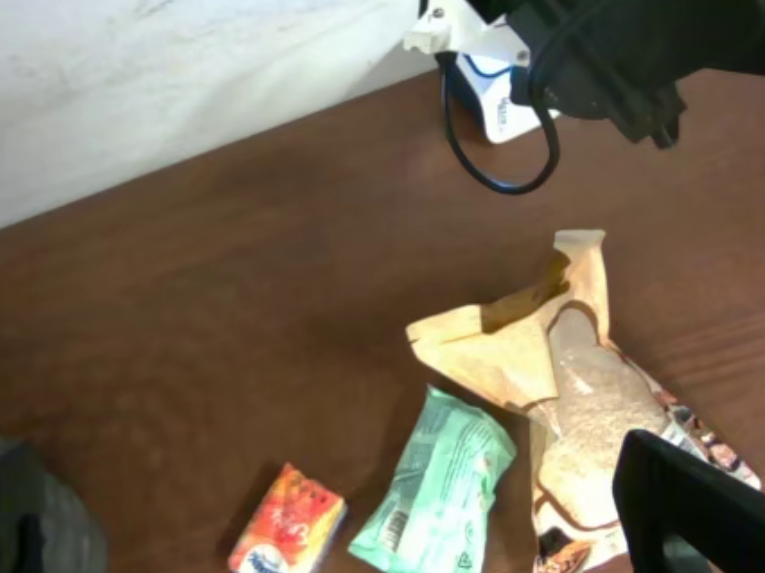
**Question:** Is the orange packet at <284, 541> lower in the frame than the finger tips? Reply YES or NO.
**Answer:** YES

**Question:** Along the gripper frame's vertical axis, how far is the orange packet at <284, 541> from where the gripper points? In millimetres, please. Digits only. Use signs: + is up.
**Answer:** -254

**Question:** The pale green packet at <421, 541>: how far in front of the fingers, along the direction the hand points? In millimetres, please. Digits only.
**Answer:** 171

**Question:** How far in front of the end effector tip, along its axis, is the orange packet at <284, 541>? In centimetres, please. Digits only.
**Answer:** 18.5

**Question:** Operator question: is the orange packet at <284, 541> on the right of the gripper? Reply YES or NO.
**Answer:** NO

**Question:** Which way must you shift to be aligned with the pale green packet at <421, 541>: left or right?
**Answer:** right

